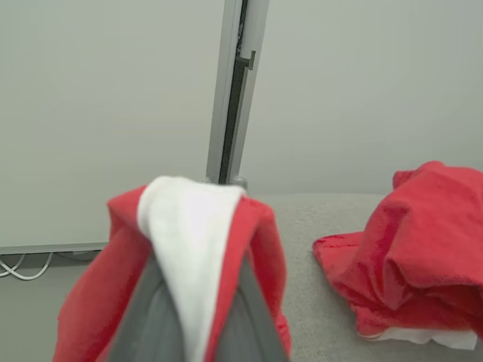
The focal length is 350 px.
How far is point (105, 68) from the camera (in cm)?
60.3
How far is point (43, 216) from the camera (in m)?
0.72
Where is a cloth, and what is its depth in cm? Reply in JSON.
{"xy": [452, 264], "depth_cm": 19.0}
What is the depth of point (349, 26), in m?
0.63
